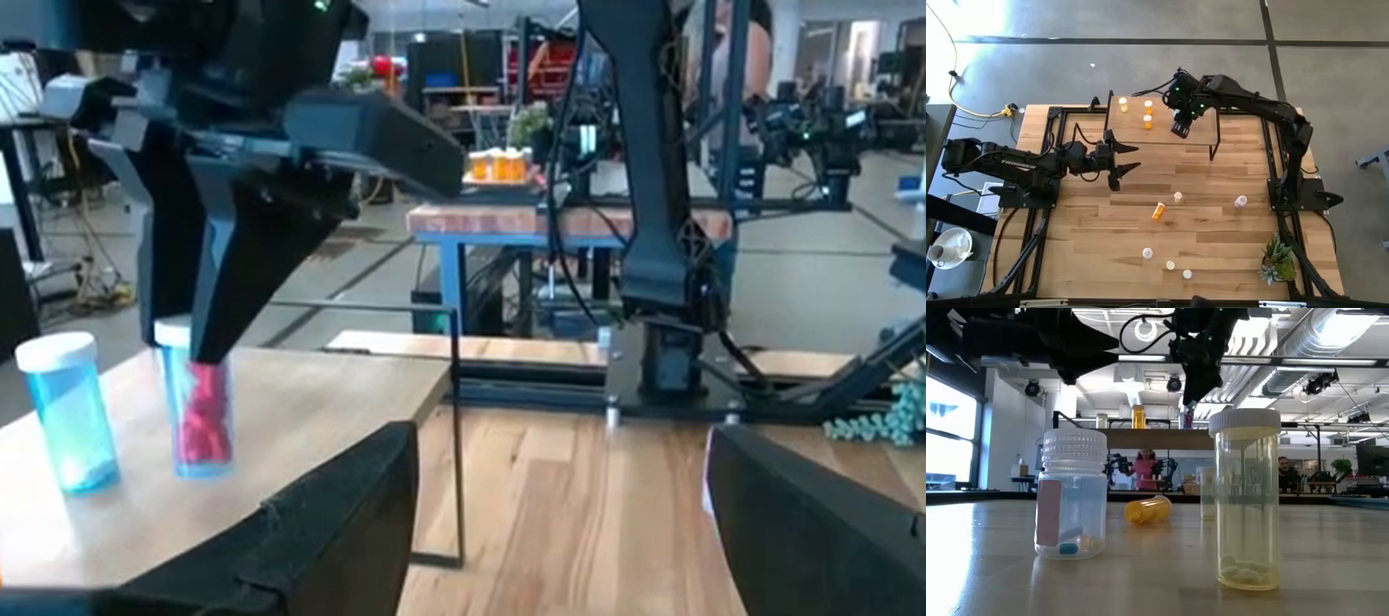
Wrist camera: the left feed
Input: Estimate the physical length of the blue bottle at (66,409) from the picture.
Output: 6.8 centimetres
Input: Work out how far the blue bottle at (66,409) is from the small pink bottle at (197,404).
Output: 5.6 centimetres
